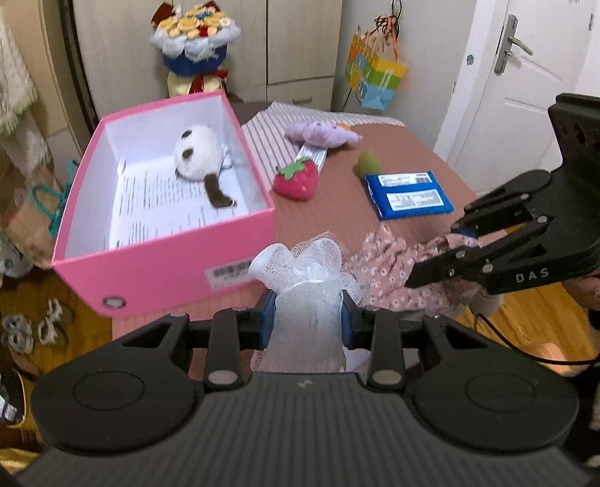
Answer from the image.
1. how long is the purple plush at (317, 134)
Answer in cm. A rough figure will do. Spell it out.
Twelve centimetres.
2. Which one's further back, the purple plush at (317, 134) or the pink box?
The purple plush.
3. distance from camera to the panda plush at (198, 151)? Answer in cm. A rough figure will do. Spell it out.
Thirty-six centimetres.
